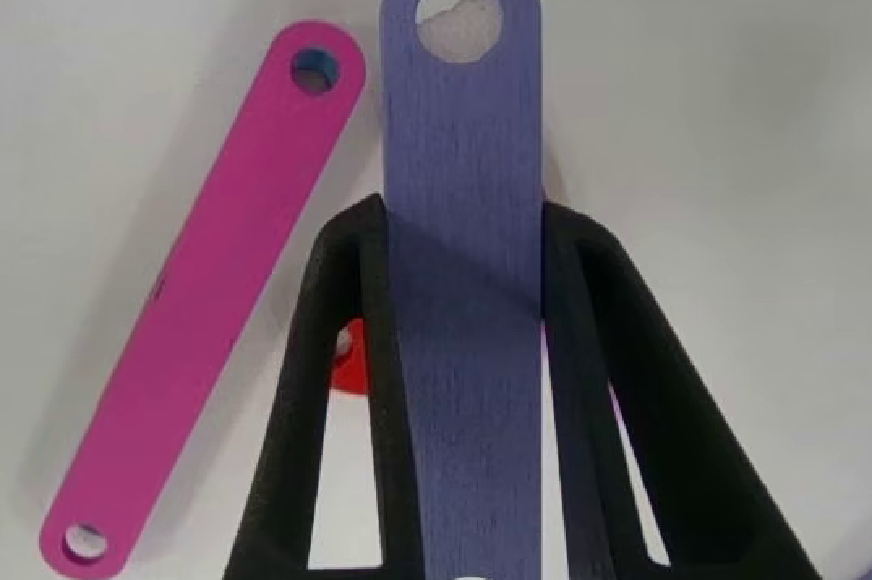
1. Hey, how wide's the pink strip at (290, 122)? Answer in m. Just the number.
0.020
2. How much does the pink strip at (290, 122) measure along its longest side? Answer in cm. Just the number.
13.0
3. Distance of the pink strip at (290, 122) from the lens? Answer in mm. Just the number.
205
